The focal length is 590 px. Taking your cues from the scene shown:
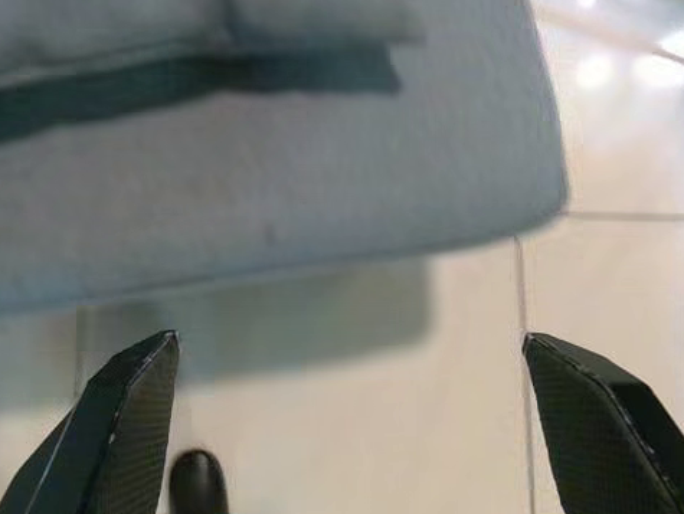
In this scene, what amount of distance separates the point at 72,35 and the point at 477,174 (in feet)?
0.845

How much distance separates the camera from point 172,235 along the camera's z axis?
0.375 metres

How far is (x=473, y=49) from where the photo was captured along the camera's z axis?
16.16 inches

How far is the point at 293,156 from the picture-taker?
15.05 inches

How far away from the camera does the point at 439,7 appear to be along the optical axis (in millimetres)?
413

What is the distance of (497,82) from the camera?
40.7 cm

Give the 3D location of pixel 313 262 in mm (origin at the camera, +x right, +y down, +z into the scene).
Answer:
(-20, 4, 394)

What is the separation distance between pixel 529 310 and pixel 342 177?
49.9 centimetres

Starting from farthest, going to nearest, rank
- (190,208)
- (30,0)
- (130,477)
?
(190,208) > (30,0) > (130,477)

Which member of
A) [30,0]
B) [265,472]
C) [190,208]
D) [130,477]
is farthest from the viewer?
[265,472]

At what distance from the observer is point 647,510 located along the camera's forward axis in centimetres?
7.5

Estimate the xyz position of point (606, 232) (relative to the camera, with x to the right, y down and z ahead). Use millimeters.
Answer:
(371, -33, 846)

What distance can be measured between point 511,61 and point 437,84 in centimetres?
5.7

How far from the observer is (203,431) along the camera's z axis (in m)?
0.713

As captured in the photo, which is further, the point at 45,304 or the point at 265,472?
the point at 265,472

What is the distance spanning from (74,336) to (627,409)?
0.764 metres

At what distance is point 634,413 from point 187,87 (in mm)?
360

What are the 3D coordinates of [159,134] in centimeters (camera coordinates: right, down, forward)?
(-12.0, -8.0, 37.9)

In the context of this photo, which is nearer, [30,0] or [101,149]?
[30,0]

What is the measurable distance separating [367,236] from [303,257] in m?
0.045

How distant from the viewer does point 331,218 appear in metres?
0.382

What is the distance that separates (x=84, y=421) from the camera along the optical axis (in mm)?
77
